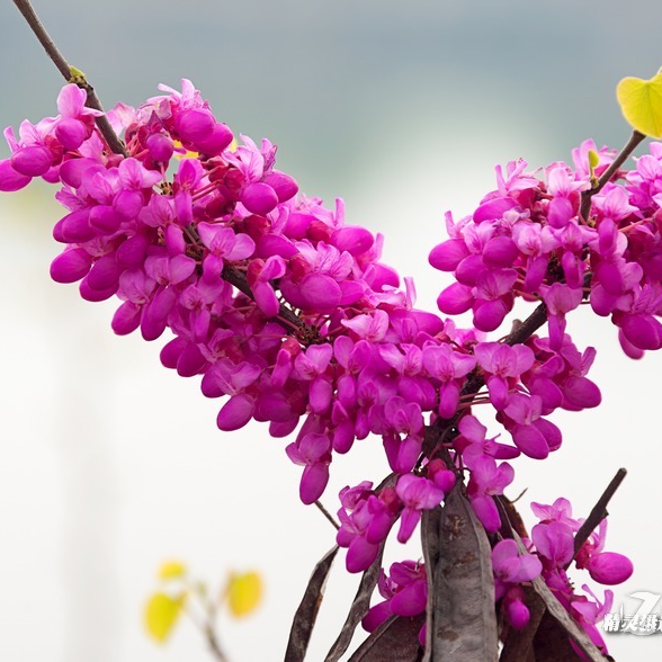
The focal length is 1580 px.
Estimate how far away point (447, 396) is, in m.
0.303
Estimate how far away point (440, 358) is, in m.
0.303
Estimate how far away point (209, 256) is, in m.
0.301
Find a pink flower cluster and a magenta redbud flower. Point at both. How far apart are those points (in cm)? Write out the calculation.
Pink flower cluster: pixel (365, 322), depth ≈ 30.6 cm
Magenta redbud flower: pixel (416, 502), depth ≈ 30.4 cm
Offset across the image ≈ 3.6 cm
Depth offset = 30.6 - 30.4 = 0.2 cm
Total distance = √(offset across the image² + depth offset²) = √(3.6² + 0.2²) = 3.6 cm
